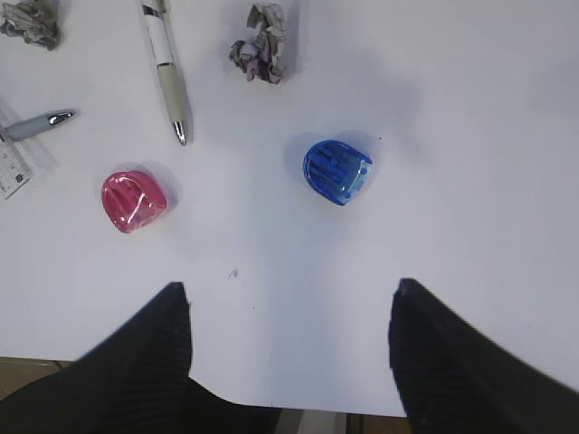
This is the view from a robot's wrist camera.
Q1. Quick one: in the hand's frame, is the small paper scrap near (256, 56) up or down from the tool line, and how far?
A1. Up 40 millimeters

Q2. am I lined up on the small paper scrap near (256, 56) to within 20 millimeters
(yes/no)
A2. No

